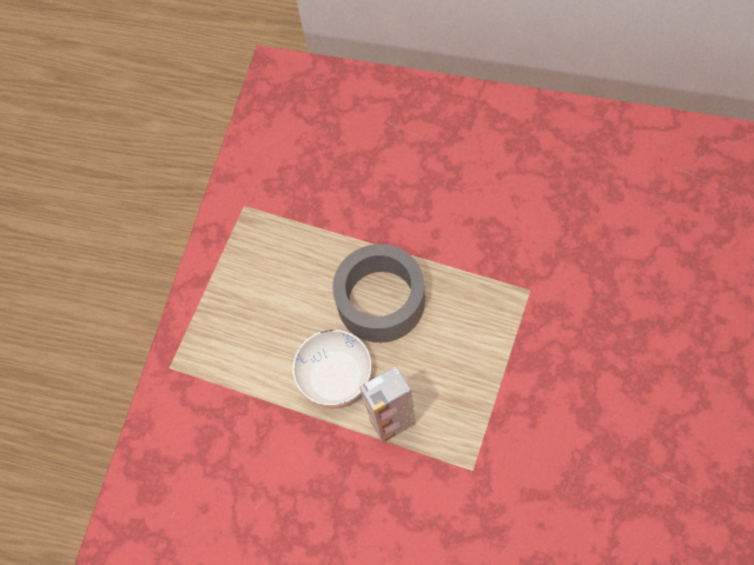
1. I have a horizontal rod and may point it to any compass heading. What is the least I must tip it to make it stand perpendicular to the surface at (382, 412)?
1 degree
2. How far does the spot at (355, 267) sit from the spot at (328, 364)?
116 mm
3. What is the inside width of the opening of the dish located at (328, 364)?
85 mm
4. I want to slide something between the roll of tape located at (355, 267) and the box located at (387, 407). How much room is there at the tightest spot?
75 mm
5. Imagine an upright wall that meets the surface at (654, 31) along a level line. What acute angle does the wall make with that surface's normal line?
90 degrees
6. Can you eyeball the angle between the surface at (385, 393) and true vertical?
90 degrees
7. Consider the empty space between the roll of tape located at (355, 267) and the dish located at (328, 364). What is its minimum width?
10 mm
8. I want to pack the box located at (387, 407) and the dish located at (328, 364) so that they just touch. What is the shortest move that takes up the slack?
23 mm
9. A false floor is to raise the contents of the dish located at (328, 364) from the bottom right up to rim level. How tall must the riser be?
33 mm
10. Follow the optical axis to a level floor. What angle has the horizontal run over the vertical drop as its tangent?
24 degrees
